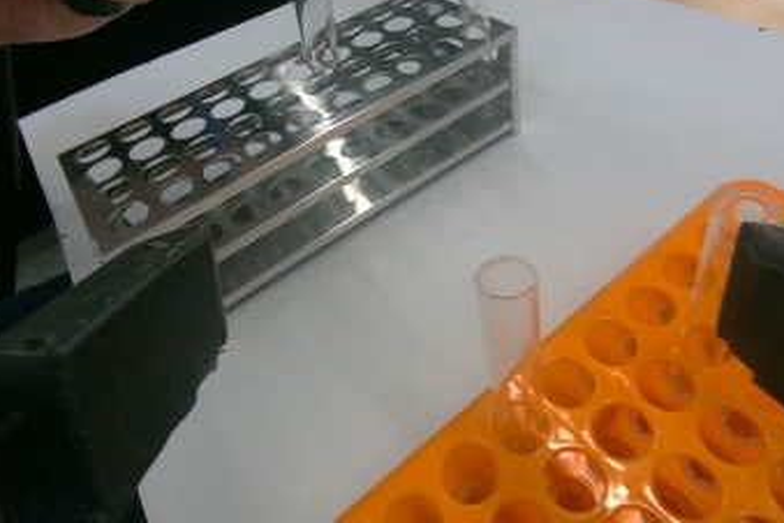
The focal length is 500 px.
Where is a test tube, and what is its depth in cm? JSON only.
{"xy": [507, 274], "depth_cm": 12.3}
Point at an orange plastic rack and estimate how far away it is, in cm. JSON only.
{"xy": [674, 447], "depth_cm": 15.2}
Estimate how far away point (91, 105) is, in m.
0.445
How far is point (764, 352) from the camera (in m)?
0.078
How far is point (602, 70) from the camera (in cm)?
37.4
